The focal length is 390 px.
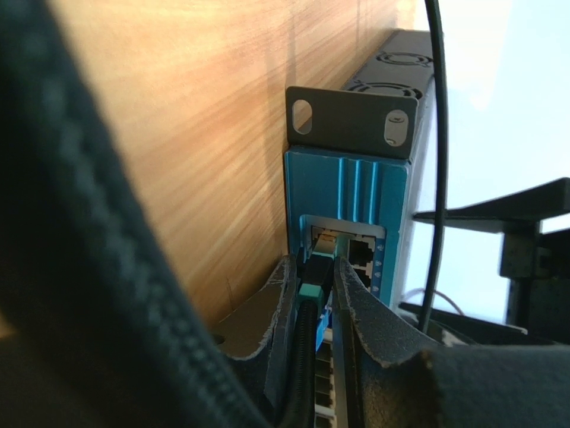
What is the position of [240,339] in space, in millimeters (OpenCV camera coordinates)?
(-8, 23, 73)

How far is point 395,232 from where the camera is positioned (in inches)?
5.37

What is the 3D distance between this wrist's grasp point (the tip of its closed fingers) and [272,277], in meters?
0.035

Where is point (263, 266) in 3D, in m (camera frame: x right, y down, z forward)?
(-0.007, 0.018, 0.134)

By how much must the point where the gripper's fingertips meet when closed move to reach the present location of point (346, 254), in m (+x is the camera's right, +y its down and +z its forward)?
(0.011, -0.005, -0.002)

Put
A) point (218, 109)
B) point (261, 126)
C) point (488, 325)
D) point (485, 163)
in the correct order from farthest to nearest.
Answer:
point (485, 163) → point (488, 325) → point (261, 126) → point (218, 109)

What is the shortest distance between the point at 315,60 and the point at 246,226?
0.257ft

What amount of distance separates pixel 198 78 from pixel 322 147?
62 mm

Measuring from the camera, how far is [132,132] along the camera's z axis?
0.067m

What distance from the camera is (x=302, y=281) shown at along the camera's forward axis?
12.8 centimetres

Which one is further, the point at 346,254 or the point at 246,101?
the point at 346,254

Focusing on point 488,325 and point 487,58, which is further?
point 487,58

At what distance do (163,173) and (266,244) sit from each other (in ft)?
0.206

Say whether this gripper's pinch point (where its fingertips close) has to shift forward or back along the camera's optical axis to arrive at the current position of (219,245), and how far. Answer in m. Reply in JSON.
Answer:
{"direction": "back", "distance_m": 0.047}

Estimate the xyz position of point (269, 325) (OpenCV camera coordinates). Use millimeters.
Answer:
(-3, 24, 82)

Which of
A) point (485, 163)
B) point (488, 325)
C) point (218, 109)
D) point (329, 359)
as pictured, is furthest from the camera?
point (485, 163)

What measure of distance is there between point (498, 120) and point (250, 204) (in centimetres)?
73.7

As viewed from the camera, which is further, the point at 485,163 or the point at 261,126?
the point at 485,163

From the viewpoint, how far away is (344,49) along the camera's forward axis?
0.191 metres

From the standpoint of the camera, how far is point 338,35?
17.8 centimetres

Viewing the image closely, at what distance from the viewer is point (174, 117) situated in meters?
0.077

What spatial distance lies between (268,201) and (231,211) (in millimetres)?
26

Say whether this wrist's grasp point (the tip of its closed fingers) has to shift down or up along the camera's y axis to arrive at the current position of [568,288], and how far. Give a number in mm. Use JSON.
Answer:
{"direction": "down", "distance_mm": 27}

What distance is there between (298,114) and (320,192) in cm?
2.8

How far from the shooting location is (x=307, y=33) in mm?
139

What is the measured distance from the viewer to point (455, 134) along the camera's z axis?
73.7 cm

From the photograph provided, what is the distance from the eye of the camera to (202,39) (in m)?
0.081
